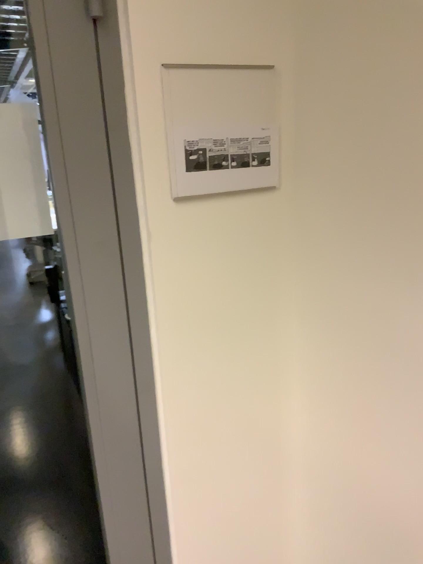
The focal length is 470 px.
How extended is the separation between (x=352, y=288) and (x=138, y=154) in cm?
43

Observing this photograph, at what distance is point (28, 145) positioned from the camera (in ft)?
2.53

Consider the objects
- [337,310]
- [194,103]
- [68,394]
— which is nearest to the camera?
[194,103]

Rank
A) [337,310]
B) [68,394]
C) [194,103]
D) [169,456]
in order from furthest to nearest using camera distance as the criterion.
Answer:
[68,394] → [169,456] → [337,310] → [194,103]

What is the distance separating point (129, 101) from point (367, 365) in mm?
595

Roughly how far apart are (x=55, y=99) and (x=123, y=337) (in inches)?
16.5

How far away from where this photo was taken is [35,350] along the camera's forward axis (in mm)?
3816

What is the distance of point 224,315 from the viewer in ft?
3.04

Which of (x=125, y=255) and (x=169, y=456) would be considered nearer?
(x=125, y=255)

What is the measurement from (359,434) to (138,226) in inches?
21.5

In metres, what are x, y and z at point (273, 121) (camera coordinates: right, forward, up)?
(0.12, 0.87, 0.29)

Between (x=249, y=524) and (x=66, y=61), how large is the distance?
1024mm

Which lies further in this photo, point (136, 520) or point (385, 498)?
point (136, 520)

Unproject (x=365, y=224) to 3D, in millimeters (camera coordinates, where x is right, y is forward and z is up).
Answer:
(250, 760, 82)

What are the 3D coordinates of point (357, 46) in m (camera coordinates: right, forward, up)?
(0.22, 0.71, 0.35)

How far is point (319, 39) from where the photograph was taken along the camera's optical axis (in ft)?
2.57

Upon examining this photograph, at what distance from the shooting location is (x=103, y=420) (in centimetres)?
89

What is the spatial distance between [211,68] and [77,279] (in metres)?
0.42

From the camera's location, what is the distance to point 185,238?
2.79 ft

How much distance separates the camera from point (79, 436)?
2631mm

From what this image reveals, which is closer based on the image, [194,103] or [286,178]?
[194,103]

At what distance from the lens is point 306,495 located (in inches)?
42.0

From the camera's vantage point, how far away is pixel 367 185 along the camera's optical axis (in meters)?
0.74
